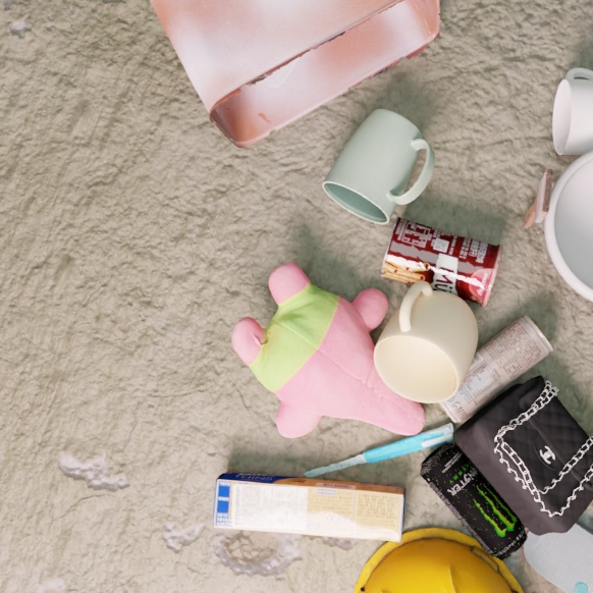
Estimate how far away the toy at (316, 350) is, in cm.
101.8
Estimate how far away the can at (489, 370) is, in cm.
103.3
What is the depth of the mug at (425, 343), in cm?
98.8
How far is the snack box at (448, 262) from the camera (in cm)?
102.3
